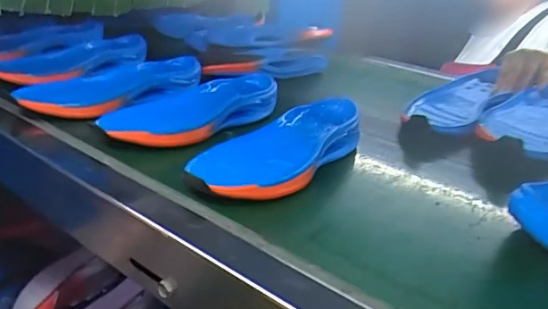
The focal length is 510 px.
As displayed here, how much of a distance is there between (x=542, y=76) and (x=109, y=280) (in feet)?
2.607

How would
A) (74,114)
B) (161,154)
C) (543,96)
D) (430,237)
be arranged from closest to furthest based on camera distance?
(430,237) → (161,154) → (74,114) → (543,96)

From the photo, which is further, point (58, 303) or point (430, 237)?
point (58, 303)

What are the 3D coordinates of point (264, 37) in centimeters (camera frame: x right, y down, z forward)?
(-1.6, -20.2, 87.5)

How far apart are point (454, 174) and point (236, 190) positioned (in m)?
0.278

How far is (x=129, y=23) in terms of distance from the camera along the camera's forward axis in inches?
39.94

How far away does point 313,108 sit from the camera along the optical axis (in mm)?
628

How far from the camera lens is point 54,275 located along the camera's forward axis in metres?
0.906

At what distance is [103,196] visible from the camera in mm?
464

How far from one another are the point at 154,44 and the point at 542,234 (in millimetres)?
812

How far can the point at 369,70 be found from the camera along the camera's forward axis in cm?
90.1

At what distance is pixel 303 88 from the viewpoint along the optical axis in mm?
846

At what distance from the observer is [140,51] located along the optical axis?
2.817 ft

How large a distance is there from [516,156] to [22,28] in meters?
0.749

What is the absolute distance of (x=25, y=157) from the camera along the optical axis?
1.806ft

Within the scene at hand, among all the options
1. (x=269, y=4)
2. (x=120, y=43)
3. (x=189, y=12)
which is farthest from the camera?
(x=269, y=4)

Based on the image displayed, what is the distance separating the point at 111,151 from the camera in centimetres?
55.6

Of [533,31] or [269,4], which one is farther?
[269,4]

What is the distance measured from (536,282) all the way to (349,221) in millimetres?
158

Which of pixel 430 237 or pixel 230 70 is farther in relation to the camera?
pixel 230 70

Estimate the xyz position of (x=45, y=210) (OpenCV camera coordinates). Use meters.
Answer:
(-0.251, 0.061, 0.559)

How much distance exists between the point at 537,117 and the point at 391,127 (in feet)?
0.645

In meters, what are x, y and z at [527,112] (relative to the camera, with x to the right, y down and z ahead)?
(0.346, -0.058, 0.691)
